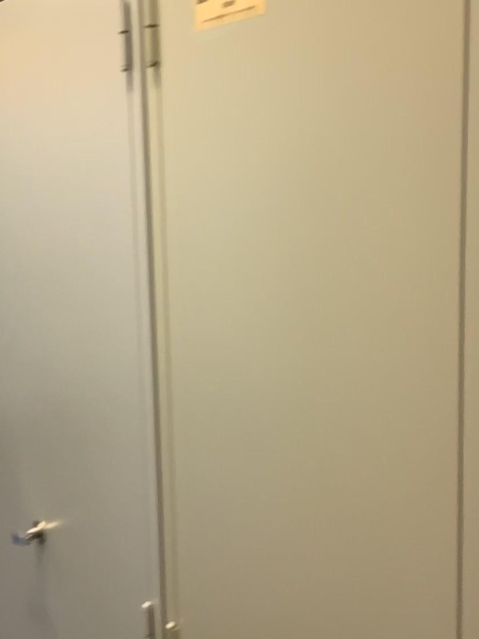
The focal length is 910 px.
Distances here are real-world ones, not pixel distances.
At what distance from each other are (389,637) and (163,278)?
481 millimetres

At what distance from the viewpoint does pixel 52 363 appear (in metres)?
1.43

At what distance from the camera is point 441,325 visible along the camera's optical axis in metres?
0.74

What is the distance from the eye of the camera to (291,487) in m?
0.94

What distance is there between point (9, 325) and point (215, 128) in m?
0.76

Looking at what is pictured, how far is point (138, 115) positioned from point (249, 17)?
0.25m

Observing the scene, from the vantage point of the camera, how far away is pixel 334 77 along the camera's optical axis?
799 millimetres

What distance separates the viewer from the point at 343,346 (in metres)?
0.84

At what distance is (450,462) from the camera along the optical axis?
0.75 metres

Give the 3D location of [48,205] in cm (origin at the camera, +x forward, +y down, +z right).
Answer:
(137, -17, -29)

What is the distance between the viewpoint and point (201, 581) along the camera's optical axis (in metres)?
1.12

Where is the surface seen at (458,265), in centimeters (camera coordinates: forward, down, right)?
(71, -4, 17)

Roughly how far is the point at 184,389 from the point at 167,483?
0.14 metres

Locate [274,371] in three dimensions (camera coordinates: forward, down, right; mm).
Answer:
(935, 54, 36)

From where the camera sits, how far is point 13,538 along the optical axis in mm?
1690

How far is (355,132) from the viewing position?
787mm
